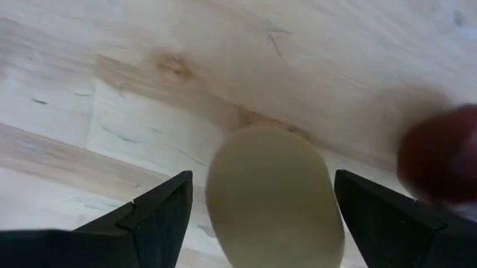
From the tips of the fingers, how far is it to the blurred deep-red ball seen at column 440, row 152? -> 0.071 m
